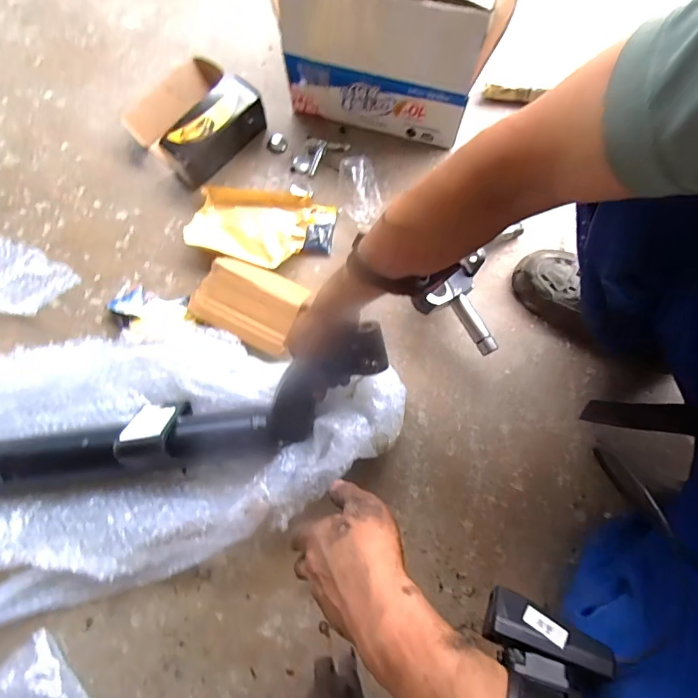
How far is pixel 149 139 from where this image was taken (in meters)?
0.717

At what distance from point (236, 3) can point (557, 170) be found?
0.872m

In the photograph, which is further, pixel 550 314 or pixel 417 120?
pixel 417 120

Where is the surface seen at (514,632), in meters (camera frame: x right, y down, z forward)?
(0.100, 0.171, 0.254)

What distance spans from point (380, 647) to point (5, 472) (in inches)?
21.71

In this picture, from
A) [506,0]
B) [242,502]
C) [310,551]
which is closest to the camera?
[310,551]

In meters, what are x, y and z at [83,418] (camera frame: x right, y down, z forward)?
(-0.378, 0.100, 0.599)

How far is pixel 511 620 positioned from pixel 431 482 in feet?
1.094

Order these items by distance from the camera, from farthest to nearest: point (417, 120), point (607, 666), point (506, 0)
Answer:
point (417, 120) → point (506, 0) → point (607, 666)

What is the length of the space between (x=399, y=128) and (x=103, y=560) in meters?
0.775

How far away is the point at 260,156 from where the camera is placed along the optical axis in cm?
73.3

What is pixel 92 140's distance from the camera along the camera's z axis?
76.0 centimetres

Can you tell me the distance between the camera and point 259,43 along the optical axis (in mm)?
806

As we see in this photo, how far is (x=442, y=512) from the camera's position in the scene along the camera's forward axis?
0.581 metres

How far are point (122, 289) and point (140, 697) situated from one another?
55.5cm

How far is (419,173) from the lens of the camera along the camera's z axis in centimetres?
71.9

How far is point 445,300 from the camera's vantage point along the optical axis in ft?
1.857

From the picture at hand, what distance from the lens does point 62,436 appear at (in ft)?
1.912

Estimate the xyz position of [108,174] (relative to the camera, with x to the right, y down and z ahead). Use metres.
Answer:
(-0.422, -0.305, 0.737)

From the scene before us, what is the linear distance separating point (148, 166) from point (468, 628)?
0.877 m

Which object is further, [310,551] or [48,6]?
[48,6]

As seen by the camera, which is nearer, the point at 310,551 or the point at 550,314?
the point at 310,551

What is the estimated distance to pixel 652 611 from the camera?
0.975 feet
